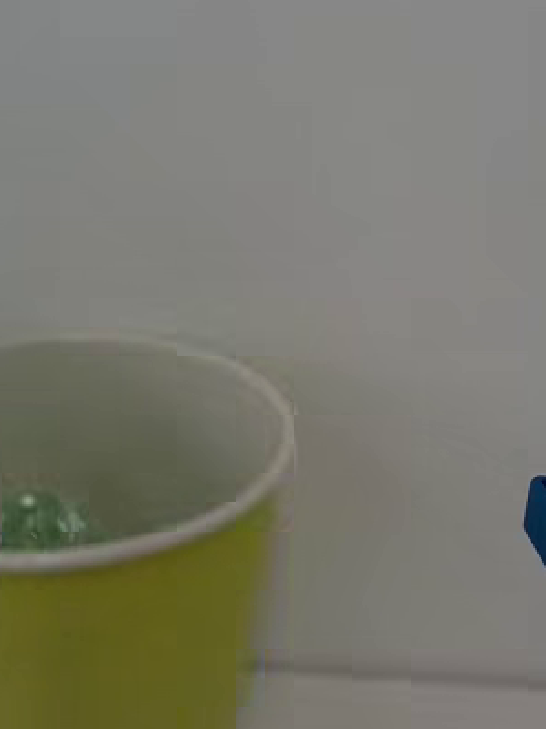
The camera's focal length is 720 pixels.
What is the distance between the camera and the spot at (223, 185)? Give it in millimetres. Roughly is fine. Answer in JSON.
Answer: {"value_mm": 380}
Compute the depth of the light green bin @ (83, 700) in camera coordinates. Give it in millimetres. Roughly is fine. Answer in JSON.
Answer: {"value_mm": 271}
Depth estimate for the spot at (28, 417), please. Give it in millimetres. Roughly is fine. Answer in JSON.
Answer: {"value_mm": 405}
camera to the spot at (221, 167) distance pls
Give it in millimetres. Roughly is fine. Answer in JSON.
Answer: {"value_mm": 376}
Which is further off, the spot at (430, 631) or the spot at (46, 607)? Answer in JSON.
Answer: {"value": "spot at (430, 631)"}
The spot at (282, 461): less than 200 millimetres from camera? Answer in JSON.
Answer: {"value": false}
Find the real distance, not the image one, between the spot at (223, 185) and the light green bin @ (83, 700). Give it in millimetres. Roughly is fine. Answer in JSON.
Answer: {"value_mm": 248}
